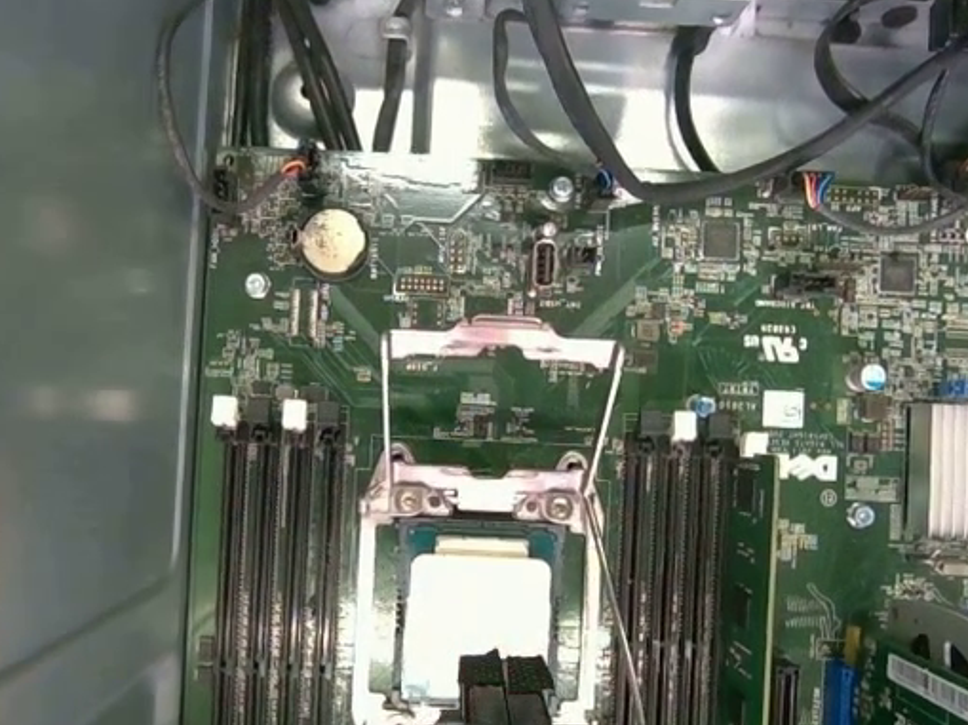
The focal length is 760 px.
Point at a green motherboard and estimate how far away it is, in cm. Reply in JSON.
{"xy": [752, 522], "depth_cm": 21.9}
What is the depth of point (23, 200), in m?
0.14
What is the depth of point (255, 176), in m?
0.24
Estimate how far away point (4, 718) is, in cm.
14.3
